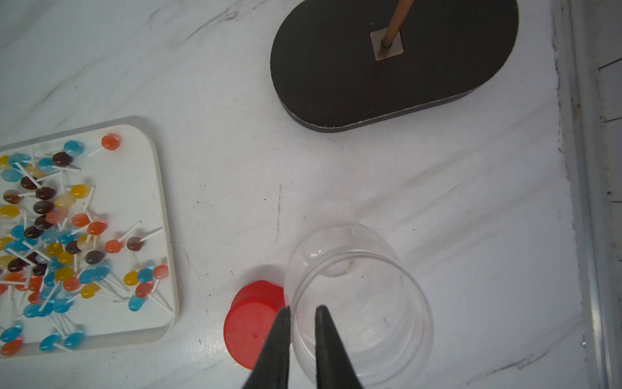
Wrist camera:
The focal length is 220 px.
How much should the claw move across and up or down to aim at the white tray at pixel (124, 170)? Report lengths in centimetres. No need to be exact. Left 20 cm and up 0 cm
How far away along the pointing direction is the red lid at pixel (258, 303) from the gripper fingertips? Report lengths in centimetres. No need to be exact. Approx. 7 cm
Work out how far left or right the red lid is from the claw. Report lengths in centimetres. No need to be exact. Left 4 cm
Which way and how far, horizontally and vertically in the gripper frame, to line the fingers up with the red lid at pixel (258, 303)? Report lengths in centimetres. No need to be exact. Left 4 cm and down 8 cm
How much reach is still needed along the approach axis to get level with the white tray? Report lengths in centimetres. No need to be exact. Approx. 17 cm
